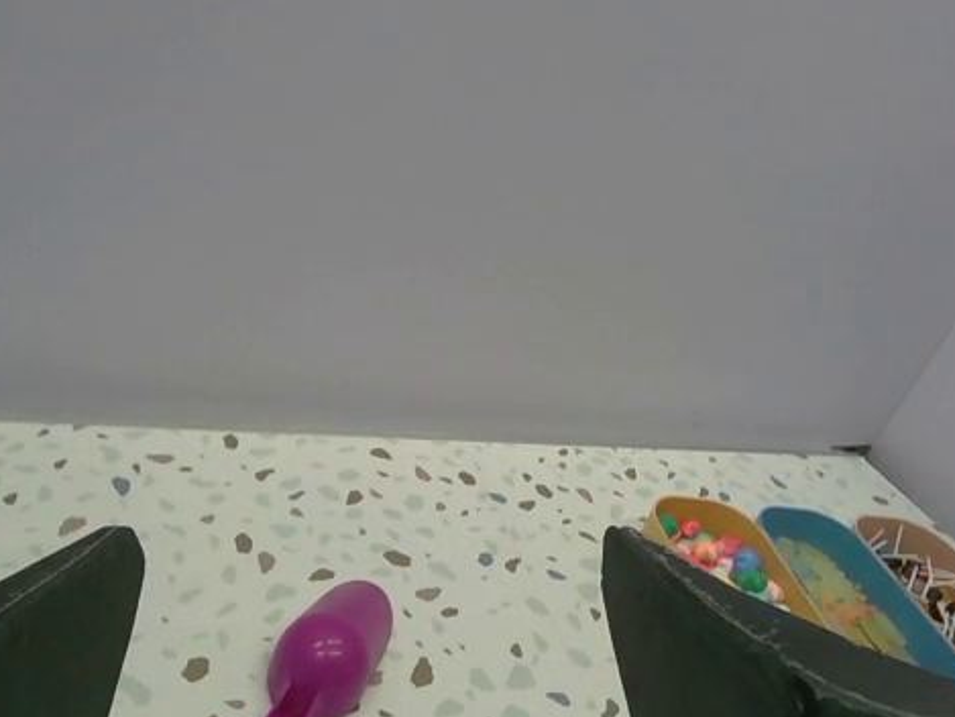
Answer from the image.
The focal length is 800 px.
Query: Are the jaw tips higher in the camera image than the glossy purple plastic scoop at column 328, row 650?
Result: yes
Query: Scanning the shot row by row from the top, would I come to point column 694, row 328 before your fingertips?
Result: yes
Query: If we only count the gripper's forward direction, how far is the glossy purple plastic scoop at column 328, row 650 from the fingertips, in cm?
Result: 12.0
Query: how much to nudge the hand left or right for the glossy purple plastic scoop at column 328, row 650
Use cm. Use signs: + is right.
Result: -3.8
